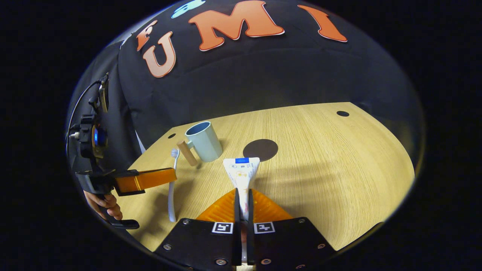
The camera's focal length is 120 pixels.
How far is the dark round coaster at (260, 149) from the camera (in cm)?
30.7
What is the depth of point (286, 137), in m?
0.310
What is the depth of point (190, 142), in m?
0.265
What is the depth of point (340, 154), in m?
0.202
